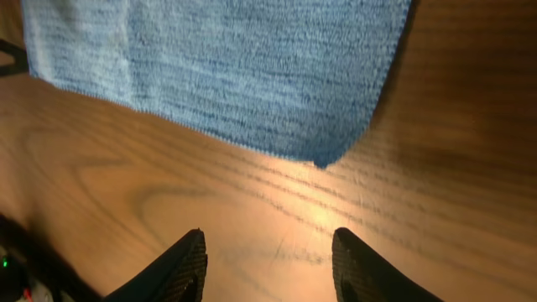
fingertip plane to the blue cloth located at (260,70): 7cm.
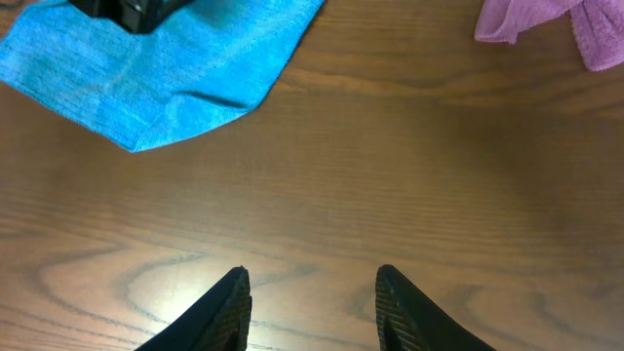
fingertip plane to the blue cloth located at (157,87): 27cm.
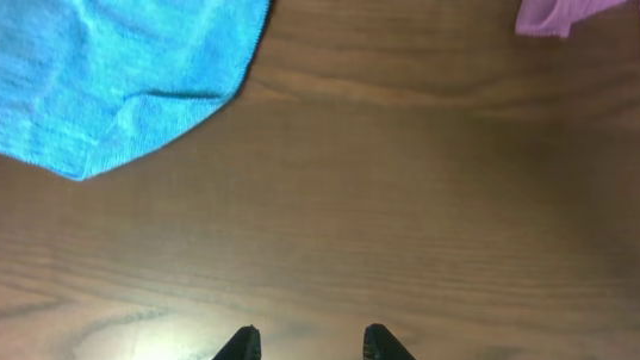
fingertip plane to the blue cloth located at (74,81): 26cm.
